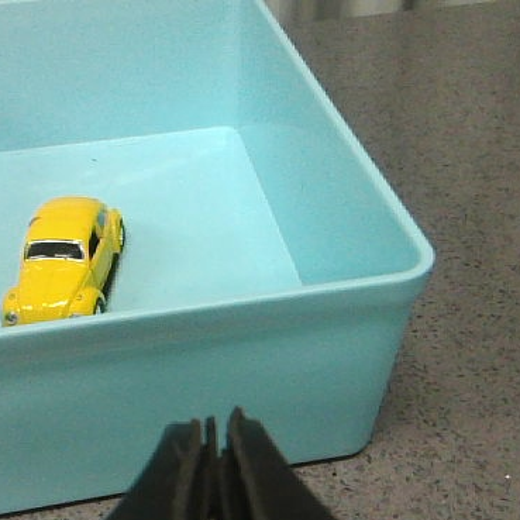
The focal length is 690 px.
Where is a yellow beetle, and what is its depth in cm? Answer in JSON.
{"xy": [75, 236], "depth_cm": 34.8}
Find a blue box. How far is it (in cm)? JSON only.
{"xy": [275, 264], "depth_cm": 38.4}
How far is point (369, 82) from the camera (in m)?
0.564
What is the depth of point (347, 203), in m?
0.286
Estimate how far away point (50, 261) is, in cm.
34.3
